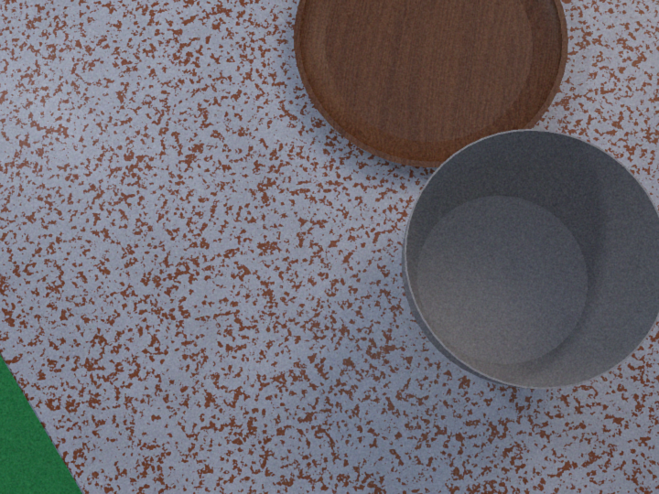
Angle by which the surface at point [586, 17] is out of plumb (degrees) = 90
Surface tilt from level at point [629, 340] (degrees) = 88
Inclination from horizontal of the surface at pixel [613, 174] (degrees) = 89
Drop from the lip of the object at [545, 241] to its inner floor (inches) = 4.0
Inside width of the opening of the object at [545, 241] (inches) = 6.6
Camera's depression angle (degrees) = 79
